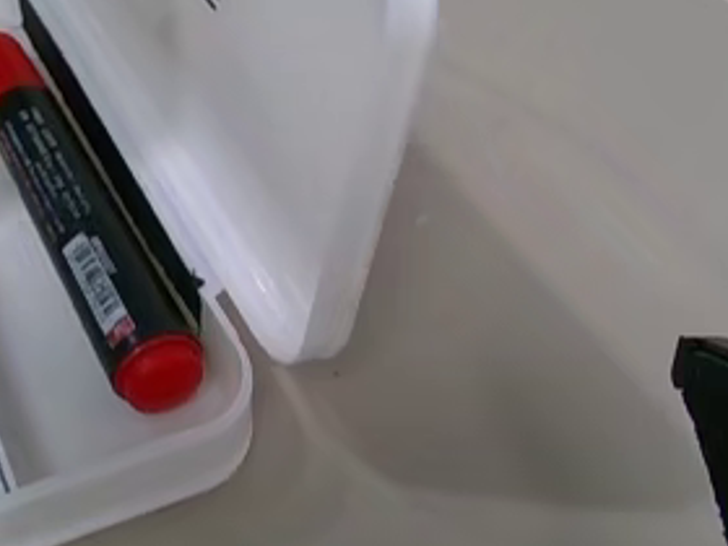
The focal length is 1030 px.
Query: So which is further, point column 94, row 48 or point column 16, row 380?
Result: Point column 94, row 48
Query: I'd like to know the distance between point column 531, row 354 and point column 16, row 380.
Result: 10.2cm
Query: Say the depth of point column 581, row 331.
Result: 21.4cm
Query: Depth estimate for point column 170, row 157, please.
Result: 21.1cm
Query: Tell me the distance from the camera to point column 531, row 354.
Result: 20.8cm
Query: Tell me the distance from the viewpoint to point column 136, row 97.
Result: 22.6cm
Query: How far away does point column 451, row 217 sit from the point where this was shot?
Result: 24.0cm
